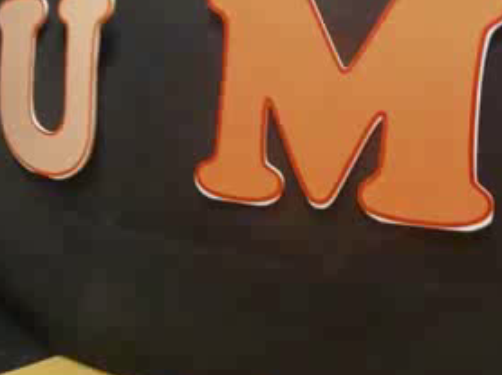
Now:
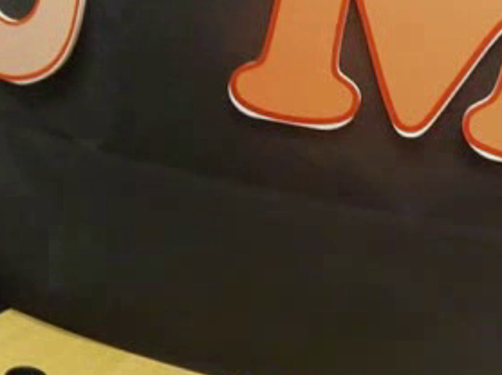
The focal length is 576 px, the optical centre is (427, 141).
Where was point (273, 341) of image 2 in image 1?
[254, 374]
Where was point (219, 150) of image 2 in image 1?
[194, 222]
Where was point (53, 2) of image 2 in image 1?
[74, 119]
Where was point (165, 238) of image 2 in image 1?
[164, 292]
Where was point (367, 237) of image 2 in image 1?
[303, 286]
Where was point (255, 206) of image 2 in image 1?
[223, 265]
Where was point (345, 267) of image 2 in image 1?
[292, 310]
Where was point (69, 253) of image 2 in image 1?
[98, 305]
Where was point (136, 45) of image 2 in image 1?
[132, 149]
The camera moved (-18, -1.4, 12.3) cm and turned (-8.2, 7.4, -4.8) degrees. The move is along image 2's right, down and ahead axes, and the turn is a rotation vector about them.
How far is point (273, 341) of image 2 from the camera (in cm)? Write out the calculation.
Match in image 1: (254, 374)
Lens distortion: too large to triangulate
Depth ≈ 54.3 cm
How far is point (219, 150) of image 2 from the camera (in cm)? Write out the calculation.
Match in image 1: (194, 222)
Lens distortion: too large to triangulate
Depth ≈ 48.2 cm
